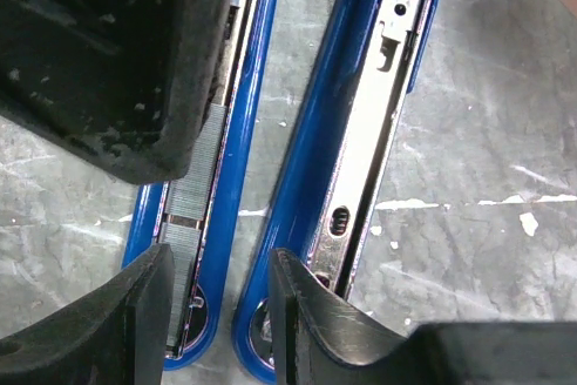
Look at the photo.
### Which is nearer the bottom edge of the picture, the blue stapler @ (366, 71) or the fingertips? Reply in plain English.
The fingertips are closer to the bottom edge than the blue stapler @ (366, 71).

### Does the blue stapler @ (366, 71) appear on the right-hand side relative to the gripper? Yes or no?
Yes

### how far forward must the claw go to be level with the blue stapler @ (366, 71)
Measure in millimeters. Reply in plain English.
The forward distance from the fingertips along the gripper's axis to the blue stapler @ (366, 71) is 51 mm.

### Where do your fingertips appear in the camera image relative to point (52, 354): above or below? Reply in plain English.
The fingertips appear above point (52, 354) in the camera image.

